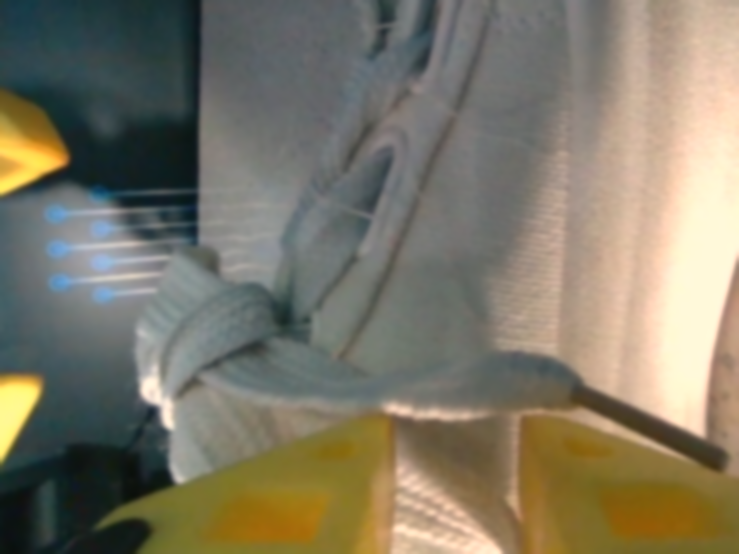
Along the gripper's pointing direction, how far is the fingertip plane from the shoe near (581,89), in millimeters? 29 mm.
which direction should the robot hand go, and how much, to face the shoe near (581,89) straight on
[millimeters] Right 19 mm; up 43 mm.
